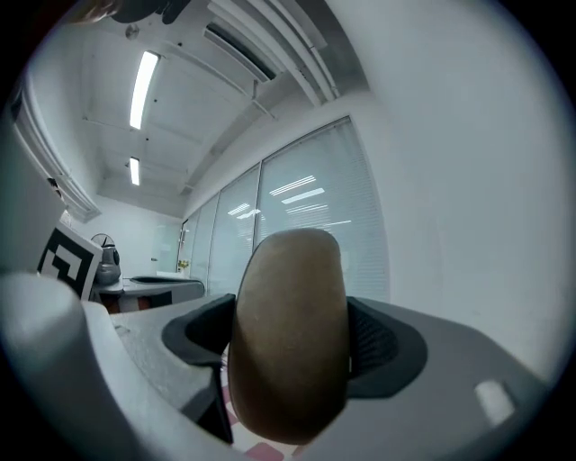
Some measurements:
Depth reading at the surface at 249,201 (m)? Roughly is fine.
1.5

Is it the surface at 238,254 or the surface at 187,237 that's farther from the camera?
surface at 187,237

Is distance camera to the surface at 328,182 smaller than 0.4m?
no

